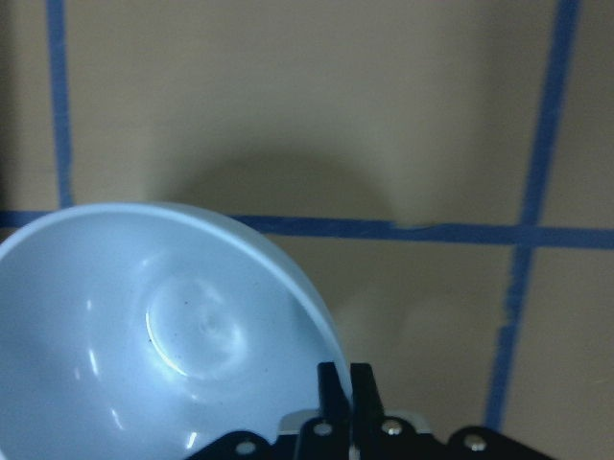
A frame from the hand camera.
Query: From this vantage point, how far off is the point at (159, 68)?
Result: 22.9 centimeters
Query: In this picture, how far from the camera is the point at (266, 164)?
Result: 23.1 centimeters
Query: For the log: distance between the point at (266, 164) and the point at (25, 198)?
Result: 13.6 centimeters
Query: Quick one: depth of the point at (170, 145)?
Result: 23.5 centimeters
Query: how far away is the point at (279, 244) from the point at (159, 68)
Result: 11.0 centimeters
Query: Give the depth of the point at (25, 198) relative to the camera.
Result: 24.5 centimeters
